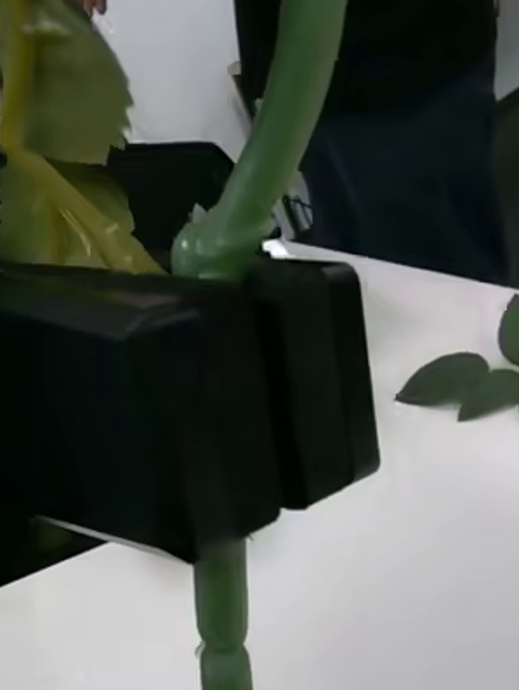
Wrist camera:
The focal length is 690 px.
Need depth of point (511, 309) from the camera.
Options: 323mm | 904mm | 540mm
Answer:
540mm
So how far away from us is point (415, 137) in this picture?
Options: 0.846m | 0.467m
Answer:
0.846m
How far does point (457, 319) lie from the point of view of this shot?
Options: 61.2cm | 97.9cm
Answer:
61.2cm
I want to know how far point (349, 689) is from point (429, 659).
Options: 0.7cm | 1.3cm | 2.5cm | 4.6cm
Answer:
4.6cm
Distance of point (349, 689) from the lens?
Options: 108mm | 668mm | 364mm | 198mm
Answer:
364mm
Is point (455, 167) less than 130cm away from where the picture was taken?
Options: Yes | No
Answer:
Yes
